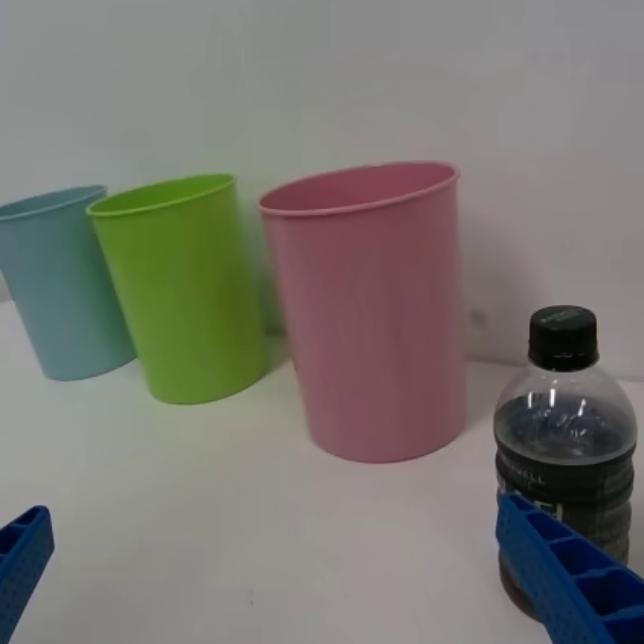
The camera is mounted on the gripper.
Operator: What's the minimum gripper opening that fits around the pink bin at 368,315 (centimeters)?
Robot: 14.4 centimeters
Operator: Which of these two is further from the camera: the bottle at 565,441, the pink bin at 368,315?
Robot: the pink bin
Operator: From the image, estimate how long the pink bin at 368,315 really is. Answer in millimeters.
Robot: 265 millimeters
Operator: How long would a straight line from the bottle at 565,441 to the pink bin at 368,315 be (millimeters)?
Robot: 185 millimeters
